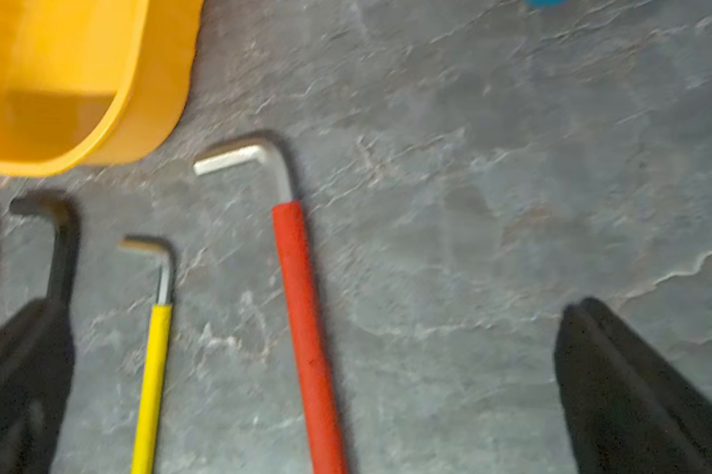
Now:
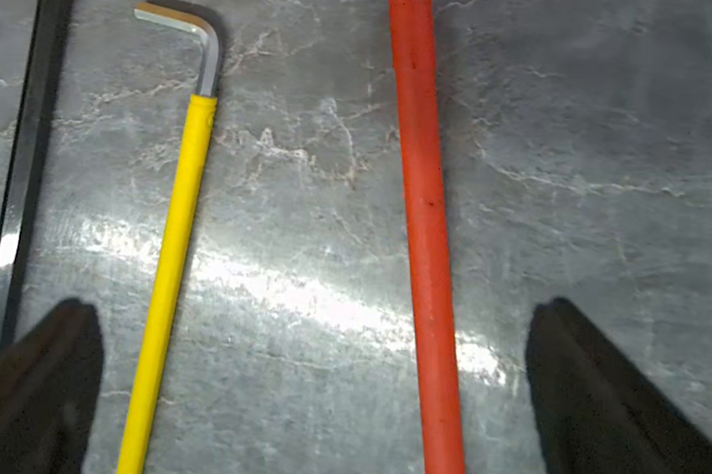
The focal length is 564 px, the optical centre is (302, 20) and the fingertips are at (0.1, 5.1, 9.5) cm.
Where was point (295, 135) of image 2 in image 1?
[226, 326]
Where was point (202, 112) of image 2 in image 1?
[161, 317]
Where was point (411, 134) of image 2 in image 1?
[294, 306]
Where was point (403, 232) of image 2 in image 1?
[299, 389]
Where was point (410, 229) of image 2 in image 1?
[301, 384]
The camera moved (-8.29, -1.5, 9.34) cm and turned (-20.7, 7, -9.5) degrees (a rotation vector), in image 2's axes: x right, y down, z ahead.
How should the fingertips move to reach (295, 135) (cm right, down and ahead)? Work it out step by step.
Match in image 1: (226, 326)
Lens distortion: small
Without the rotation = (226, 326) rotated by (20.7, -7, 9.5) degrees = (137, 82)
Shift in x = 137 - 295 = -158 px
Pixels from centre = 137 - 302 = -165 px
Depth = (focal length · move right - pixels from centre · move ahead) / shift = (564 · (-8.29) - (-165) · 9.34) / (-158) = (-4675.56 - (-1541.1)) / (-158) = -3134.46 / (-158) = 19.8 cm
Right of the camera ≈ -0.2 cm
Down from the camera ≈ 3.8 cm
From the fingertips = (right, down, depth) - fingertips = (-0.2, 3.8, 19.8) - (0.1, 5.1, 9.5) = (-0.3, -1.3, 10.3) cm
If I closed now, would that point be between the fingertips? no
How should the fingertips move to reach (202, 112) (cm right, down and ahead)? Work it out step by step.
Match in image 1: (161, 317)
Lens distortion: small
Without the rotation = (161, 317) rotated by (20.7, -7, 9.5) degrees = (75, 67)
Shift in x = 75 - 202 = -127 px
Pixels from centre = 75 - 302 = -227 px
Depth = (focal length · move right - pixels from centre · move ahead) / shift = (564 · (-8.29) - (-227) · 9.34) / (-127) = (-4675.56 - (-2120.18)) / (-127) = -2555.38 / (-127) = 20.1 cm
Right of the camera ≈ -3.6 cm
Down from the camera ≈ 3.1 cm
From the fingertips = (right, down, depth) - fingertips = (-3.6, 3.1, 20.1) - (0.1, 5.1, 9.5) = (-3.7, -2.0, 10.6) cm
If I closed now, would that point be between the fingertips? no
